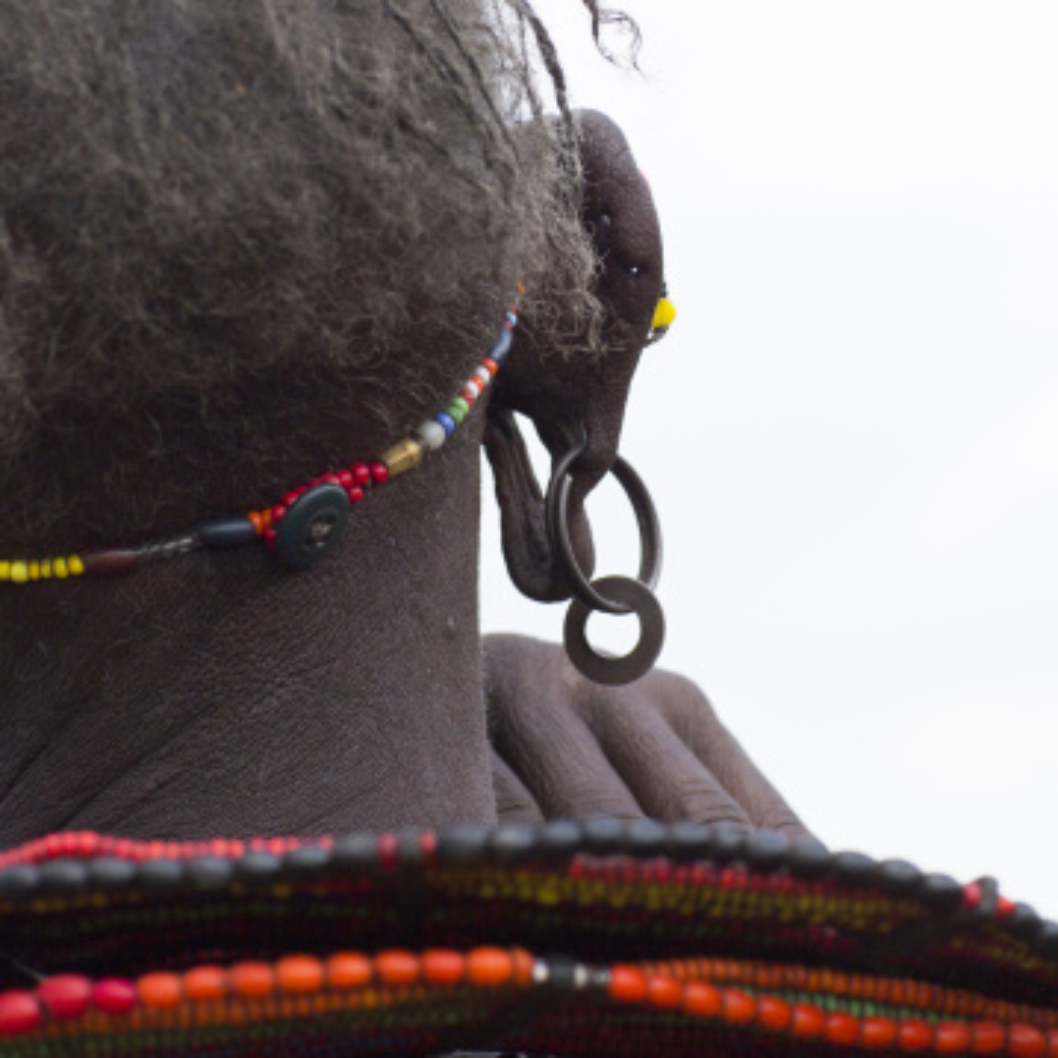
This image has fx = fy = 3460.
How far away from the viewer does the interlocking metal ring earring at (608, 587) sit? A rough figure will do. Don't use digits.
Sixty-three centimetres
longest dimension the interlocking metal ring earring at (608, 587)
A rough figure will do. Don't use digits.
Four centimetres
